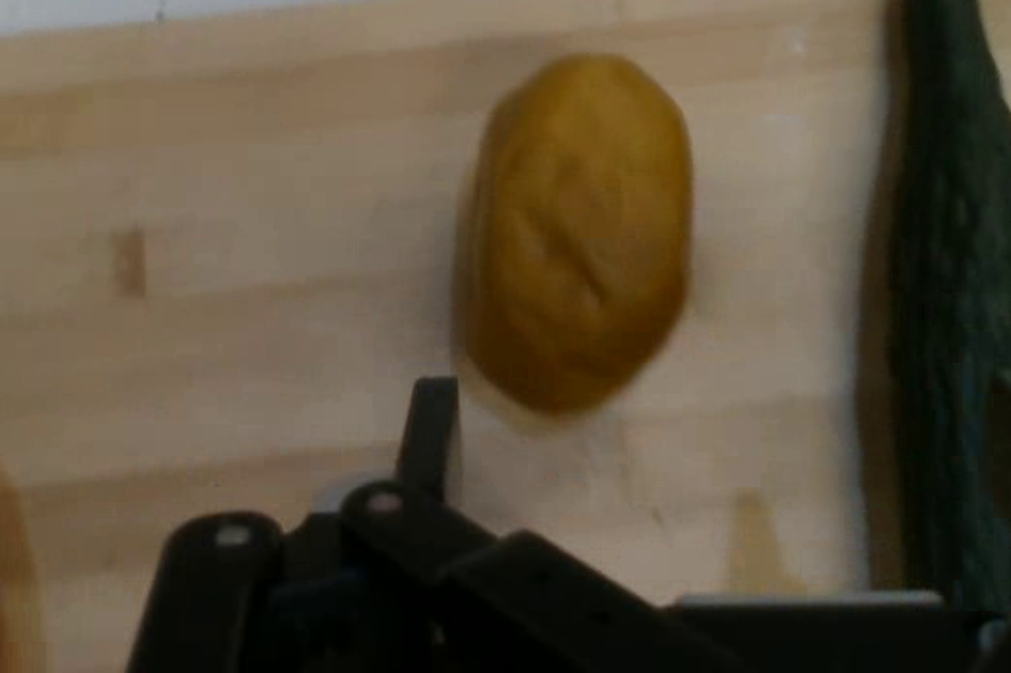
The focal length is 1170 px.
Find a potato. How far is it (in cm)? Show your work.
Pixel: (581, 225)
Edges: (558, 417), (594, 54)
Apparent span = √((594 - 558)² + (417 - 54)²) = 365 px
Physical span ≈ 8.9 cm
Distance from the camera = focal length · physical span / apparent span = 1170 · 8.9 / 365 = 28.5 cm
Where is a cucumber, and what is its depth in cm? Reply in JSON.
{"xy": [963, 268], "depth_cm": 28.3}
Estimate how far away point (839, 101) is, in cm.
33.9
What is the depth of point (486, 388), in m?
0.309
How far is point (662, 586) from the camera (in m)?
0.288
